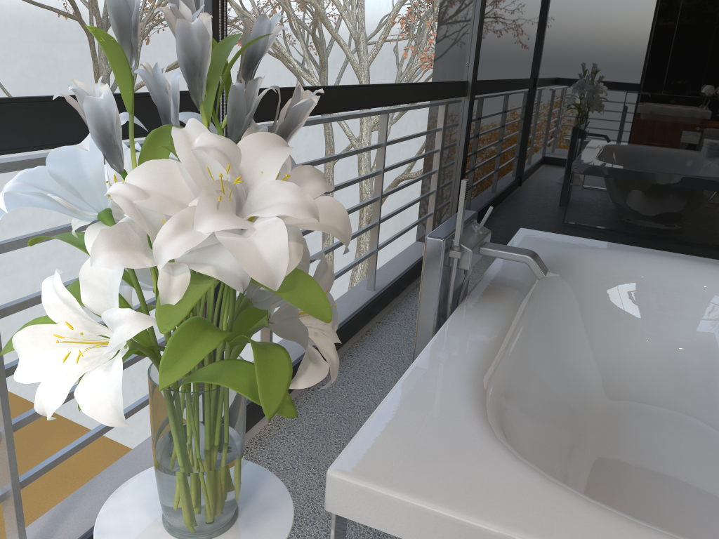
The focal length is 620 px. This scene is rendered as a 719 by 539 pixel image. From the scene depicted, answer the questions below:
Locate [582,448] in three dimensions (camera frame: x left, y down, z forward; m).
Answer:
(-0.71, 0.59, 1.99)

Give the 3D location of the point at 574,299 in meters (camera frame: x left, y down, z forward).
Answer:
(-0.83, 0.14, 2.41)

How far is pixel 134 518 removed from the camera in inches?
38.4

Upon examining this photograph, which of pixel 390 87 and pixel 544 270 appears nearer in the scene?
pixel 544 270

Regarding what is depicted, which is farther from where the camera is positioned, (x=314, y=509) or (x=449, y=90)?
(x=449, y=90)

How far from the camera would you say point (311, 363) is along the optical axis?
30.9 inches

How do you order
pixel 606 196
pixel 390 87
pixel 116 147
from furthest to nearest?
pixel 606 196
pixel 390 87
pixel 116 147

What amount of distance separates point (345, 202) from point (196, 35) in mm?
2612

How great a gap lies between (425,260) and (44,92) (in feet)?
5.16

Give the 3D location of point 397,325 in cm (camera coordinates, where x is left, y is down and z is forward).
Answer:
(-18, 29, 291)

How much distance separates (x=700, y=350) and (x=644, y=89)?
1.74m

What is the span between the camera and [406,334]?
2.83 metres

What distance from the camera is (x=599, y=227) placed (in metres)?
3.78

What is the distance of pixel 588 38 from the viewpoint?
3526 millimetres

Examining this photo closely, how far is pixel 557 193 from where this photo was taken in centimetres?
382

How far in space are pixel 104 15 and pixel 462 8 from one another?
11.0 meters

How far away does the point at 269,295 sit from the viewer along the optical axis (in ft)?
3.01

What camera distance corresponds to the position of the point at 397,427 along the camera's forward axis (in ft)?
4.00

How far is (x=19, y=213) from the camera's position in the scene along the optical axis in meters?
2.25

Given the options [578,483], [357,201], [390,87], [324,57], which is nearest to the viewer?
[578,483]

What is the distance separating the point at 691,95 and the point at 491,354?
2609mm

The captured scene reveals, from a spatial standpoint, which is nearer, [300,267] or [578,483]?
[300,267]

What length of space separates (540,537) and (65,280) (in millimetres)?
1959
